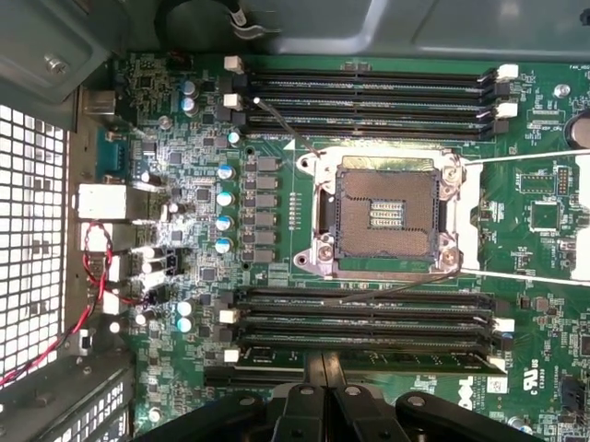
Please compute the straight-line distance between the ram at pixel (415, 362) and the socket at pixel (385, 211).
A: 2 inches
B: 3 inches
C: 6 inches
B
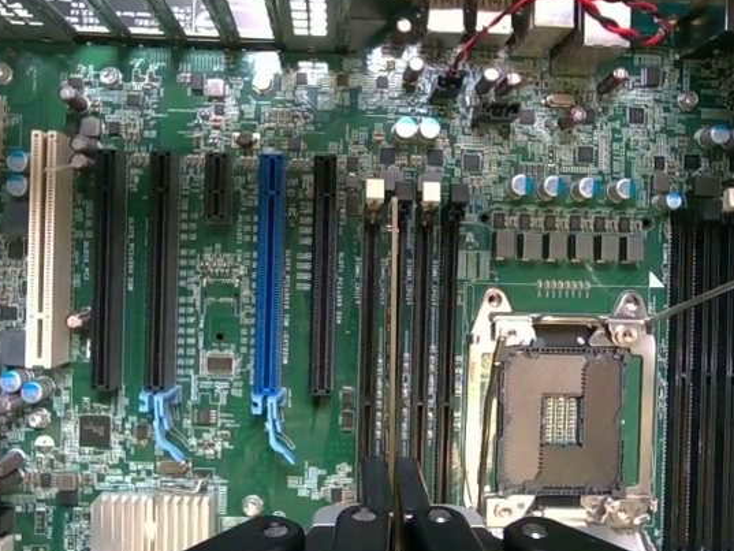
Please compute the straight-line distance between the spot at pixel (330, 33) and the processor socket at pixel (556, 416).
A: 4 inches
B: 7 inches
B
